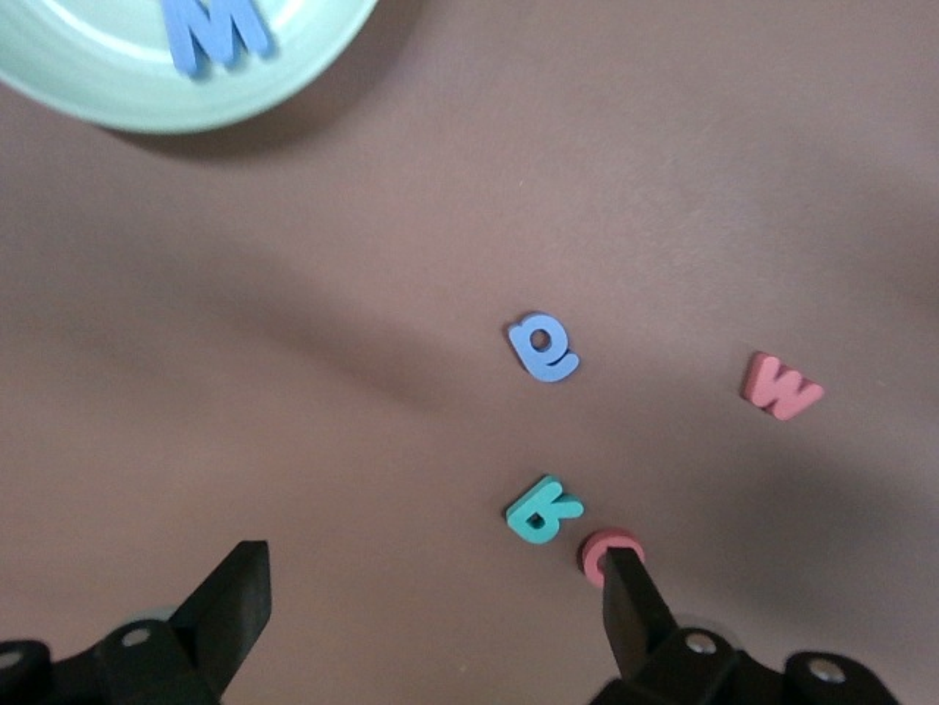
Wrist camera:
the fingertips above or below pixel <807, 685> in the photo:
above
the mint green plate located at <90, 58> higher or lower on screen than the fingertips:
higher
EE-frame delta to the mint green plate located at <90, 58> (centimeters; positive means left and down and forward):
(14, -17, 7)
